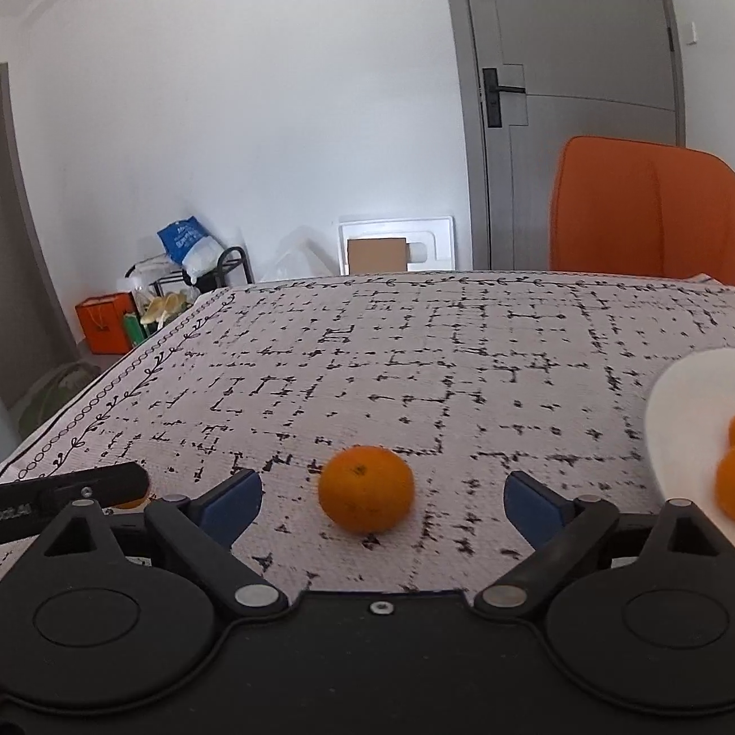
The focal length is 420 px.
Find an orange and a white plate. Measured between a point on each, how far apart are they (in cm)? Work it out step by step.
Orange: at (364, 483), depth ≈ 17.0 cm
White plate: at (695, 399), depth ≈ 18.7 cm
Offset across the image ≈ 18.3 cm
Depth offset = 18.7 - 17.0 = 1.7 cm
Total distance = √(offset across the image² + depth offset²) = √(18.3² + 1.7²) = 18.4 cm
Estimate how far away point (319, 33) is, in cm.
122.4
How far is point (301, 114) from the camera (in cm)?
143.2
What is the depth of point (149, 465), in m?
0.232
